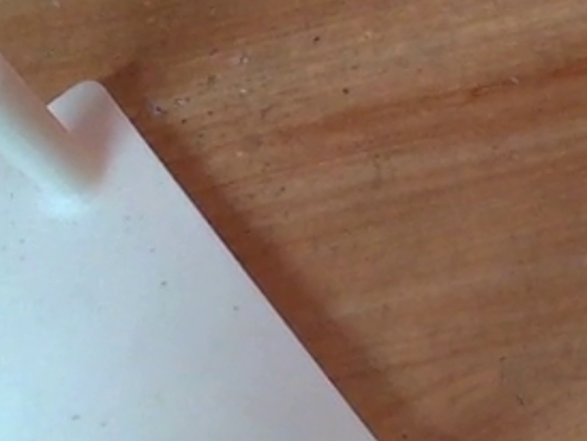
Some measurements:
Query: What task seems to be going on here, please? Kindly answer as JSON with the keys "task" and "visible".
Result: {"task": "unclear", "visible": "a flat white piece with a pale, rod-like part at its corner, over a wooden surface"}
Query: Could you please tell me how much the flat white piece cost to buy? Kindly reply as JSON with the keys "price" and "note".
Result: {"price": null, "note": "The price can't be told from the photo."}
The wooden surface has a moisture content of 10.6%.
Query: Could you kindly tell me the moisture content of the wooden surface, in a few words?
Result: 10.6%
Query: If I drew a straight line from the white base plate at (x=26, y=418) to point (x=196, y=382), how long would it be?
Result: about 0.040 m
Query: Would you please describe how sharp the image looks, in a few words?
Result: Rather soft and slightly blurry.
